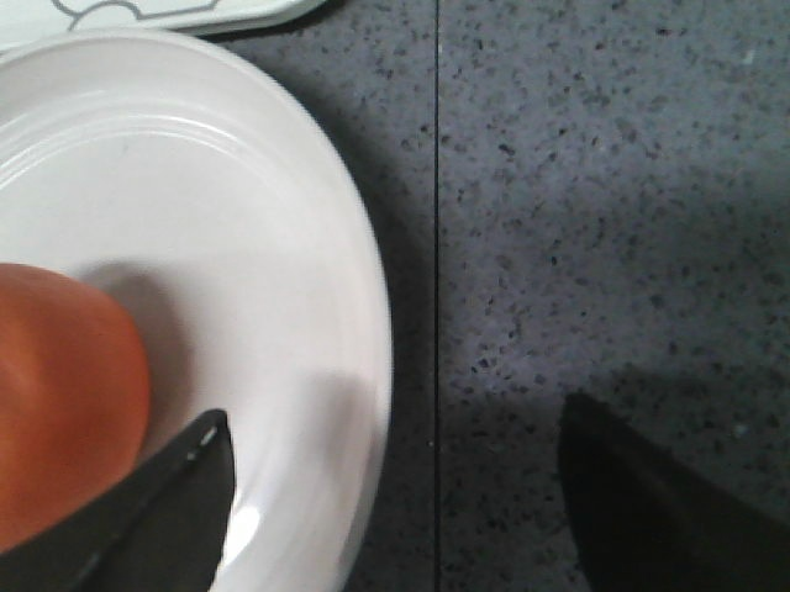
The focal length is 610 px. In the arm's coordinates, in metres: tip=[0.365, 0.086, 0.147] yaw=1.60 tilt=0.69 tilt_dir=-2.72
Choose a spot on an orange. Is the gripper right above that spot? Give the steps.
Orange: pixel (75, 387)
Where the gripper would land: (450, 448)
Offset right in the image: about -0.073 m
Offset up in the image: about 0.015 m
Image right, in the arm's axes = (cos(yaw), sin(yaw)) = (cos(1.60), sin(1.60)) = (-0.029, 1.000)
Image up, in the arm's axes = (-sin(yaw), cos(yaw)) = (-1.000, -0.029)
Move = offset right * image right + offset up * image up = -0.073 * (-0.029, 1.000) + 0.015 * (-1.000, -0.029) = (-0.013, -0.073) m
New position = tip + move = (0.365, 0.086) + (-0.013, -0.073) = (0.352, 0.013) m
Distance to move = sqrt((-0.013)^2 + (-0.073)^2) = 0.074 m
Lined up (within 0.02 m)? 0.074 >= 0.02, so no
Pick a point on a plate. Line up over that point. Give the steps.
Plate: pixel (168, 179)
Where the gripper would land: (450, 448)
Offset right in the image: about -0.082 m
Offset up in the image: about 0.081 m
Image right, in the arm's axes = (cos(yaw), sin(yaw)) = (cos(1.60), sin(1.60)) = (-0.029, 1.000)
Image up, in the arm's axes = (-sin(yaw), cos(yaw)) = (-1.000, -0.029)
Move = offset right * image right + offset up * image up = -0.082 * (-0.029, 1.000) + 0.081 * (-1.000, -0.029) = (-0.079, -0.084) m
New position = tip + move = (0.365, 0.086) + (-0.079, -0.084) = (0.286, 0.002) m
Distance to move = sqrt((-0.079)^2 + (-0.084)^2) = 0.115 m
Lined up before the move (within 0.02 m)? 0.115 >= 0.02, so no
